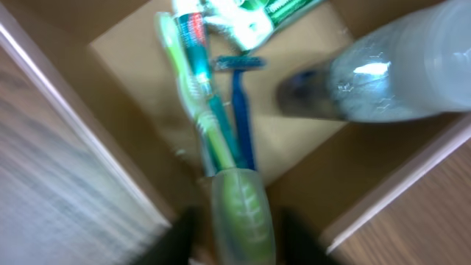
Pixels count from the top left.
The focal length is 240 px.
[INFO] fingertip line-up move for the bottle at [396, 79] (cm; use signs: + is right and up): (7.3, 4.8)
[INFO] fingertip plane to the bottle at [396, 79] (cm): 3.5
